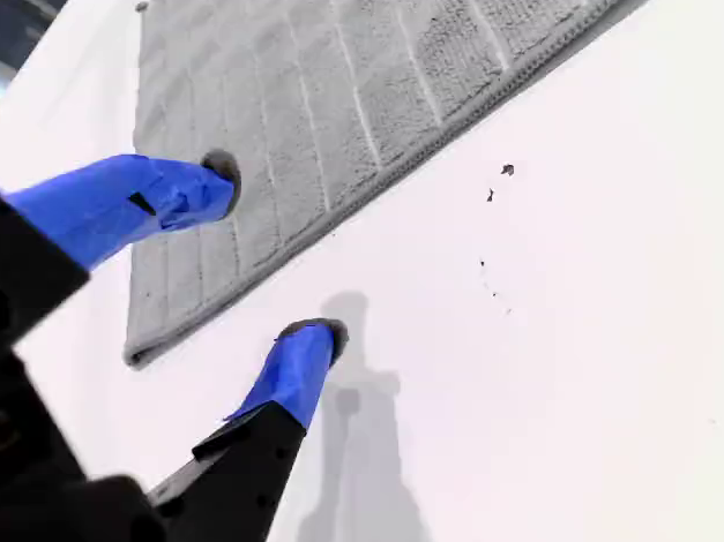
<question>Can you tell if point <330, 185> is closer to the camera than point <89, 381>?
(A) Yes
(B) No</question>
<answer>A</answer>
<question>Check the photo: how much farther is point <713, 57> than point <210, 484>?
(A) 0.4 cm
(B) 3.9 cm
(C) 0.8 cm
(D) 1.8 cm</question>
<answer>B</answer>
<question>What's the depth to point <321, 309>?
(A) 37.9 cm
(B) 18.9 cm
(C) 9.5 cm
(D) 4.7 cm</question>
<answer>B</answer>
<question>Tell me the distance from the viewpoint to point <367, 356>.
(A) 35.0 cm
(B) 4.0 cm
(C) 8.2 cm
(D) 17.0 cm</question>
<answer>D</answer>
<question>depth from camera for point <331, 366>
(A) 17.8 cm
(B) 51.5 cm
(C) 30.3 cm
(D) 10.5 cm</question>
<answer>A</answer>
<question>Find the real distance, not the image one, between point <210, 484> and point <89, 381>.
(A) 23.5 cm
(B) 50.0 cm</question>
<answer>A</answer>
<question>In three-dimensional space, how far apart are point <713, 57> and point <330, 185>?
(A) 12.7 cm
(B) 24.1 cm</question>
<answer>A</answer>
